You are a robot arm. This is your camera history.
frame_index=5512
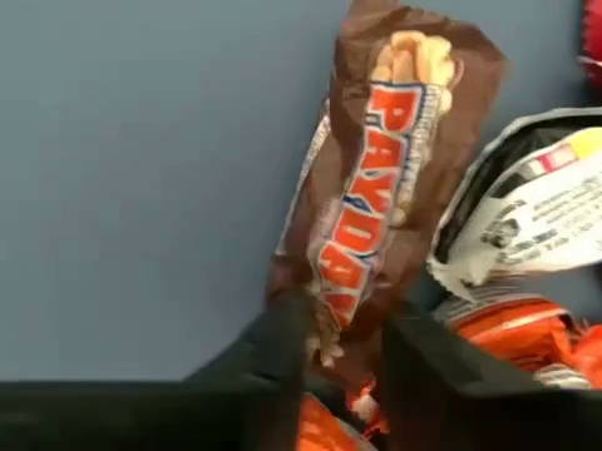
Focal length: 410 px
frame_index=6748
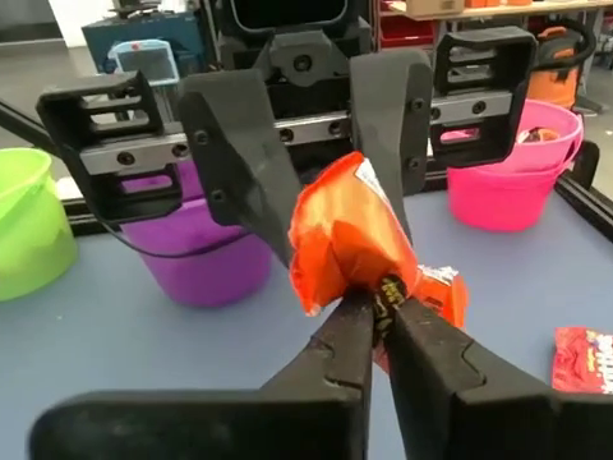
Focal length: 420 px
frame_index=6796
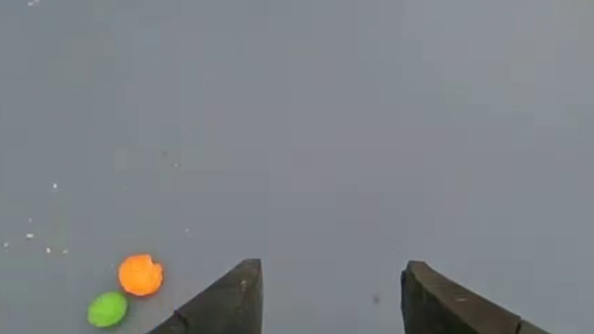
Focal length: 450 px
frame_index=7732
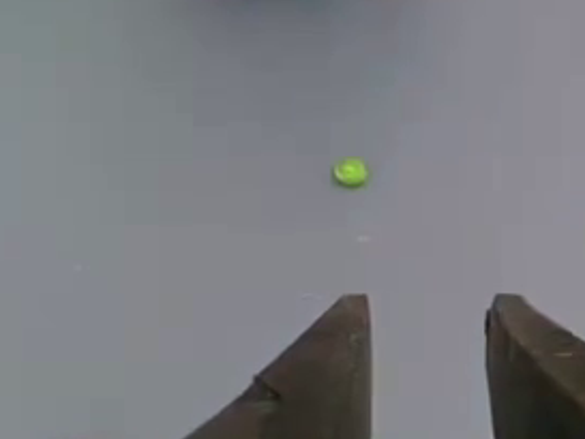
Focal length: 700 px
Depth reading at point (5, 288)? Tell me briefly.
Roughly 301 millimeters from the viewpoint.

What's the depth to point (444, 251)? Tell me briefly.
About 303 millimeters.

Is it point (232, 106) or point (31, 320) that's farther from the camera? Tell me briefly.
Point (232, 106).

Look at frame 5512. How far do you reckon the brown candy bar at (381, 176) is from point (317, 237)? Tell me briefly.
Looks like 19 millimeters.

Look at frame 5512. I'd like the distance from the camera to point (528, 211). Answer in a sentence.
It's roughly 97 millimeters from the lens.

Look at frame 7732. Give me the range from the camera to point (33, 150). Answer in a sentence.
The camera is 336 millimeters from point (33, 150).

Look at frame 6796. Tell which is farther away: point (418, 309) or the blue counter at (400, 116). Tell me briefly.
Farther: the blue counter at (400, 116)

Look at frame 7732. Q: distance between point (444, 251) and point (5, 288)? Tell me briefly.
approx 186 millimeters

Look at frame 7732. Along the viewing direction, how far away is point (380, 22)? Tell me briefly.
About 374 millimeters from the camera.

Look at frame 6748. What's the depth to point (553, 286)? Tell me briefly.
378 millimeters from the camera.

